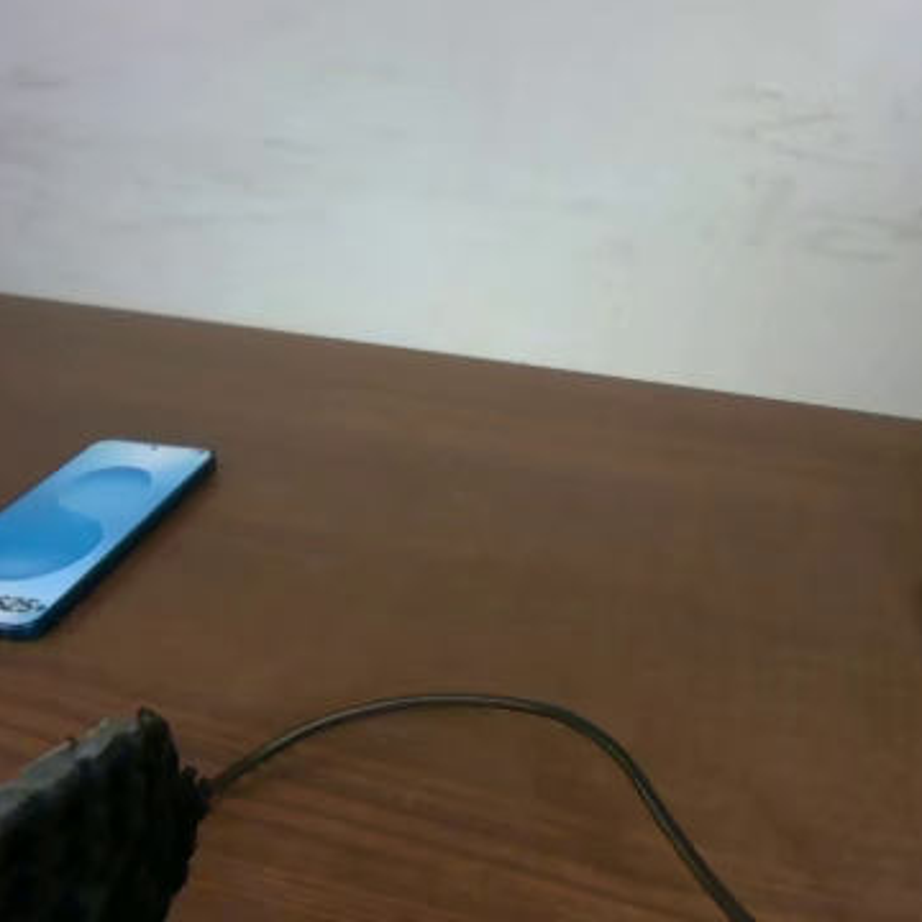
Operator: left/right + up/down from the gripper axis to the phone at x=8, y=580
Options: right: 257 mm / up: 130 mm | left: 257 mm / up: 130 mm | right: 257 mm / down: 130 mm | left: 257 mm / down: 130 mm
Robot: left: 257 mm / down: 130 mm
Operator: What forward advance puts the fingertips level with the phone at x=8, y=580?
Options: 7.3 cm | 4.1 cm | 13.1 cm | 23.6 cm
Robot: 23.6 cm
